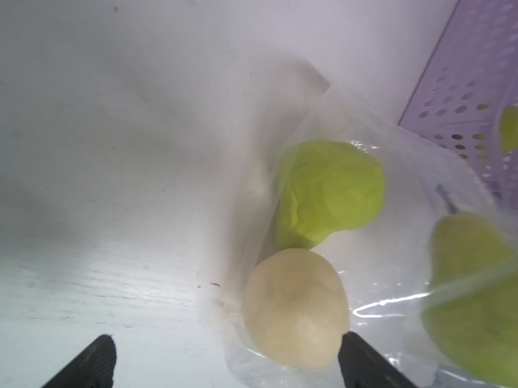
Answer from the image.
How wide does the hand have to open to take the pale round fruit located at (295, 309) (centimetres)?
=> Best guess: 6.6 centimetres.
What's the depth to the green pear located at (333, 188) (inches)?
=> I'd say 6.0 inches.
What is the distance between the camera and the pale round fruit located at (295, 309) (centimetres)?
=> The pale round fruit located at (295, 309) sits about 13.9 centimetres away.
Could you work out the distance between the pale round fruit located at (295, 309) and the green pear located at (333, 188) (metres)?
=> Somewhere around 0.074 metres.
